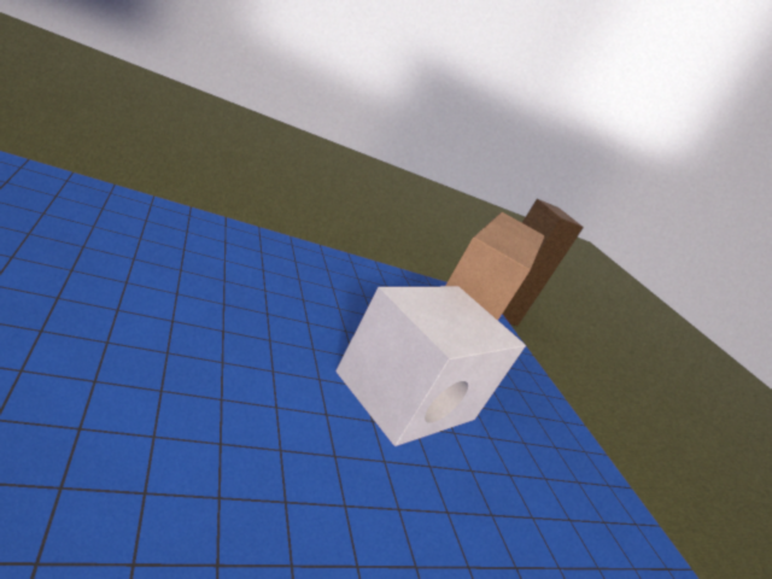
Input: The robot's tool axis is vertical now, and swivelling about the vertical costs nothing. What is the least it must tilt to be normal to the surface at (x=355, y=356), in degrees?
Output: Roughly 90 degrees.
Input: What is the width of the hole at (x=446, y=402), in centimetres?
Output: Roughly 3.5 centimeters.
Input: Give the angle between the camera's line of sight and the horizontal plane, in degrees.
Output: Roughly 24 degrees.
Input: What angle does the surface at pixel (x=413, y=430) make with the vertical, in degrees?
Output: Roughly 0 degrees.
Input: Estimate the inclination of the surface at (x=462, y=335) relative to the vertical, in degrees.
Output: Roughly 90 degrees.
